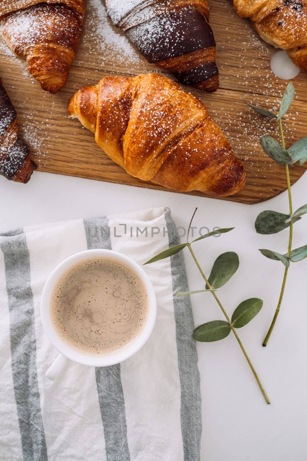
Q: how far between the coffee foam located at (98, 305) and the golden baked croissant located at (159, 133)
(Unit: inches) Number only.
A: 5.6
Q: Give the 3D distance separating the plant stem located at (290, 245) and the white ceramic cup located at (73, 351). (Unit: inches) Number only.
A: 7.6
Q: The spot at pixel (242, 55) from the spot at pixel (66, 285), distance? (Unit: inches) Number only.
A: 9.7
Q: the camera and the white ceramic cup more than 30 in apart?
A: No.
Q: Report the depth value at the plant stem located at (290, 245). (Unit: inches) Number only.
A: 17.5
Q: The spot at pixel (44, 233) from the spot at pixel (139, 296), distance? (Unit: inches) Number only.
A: 4.0
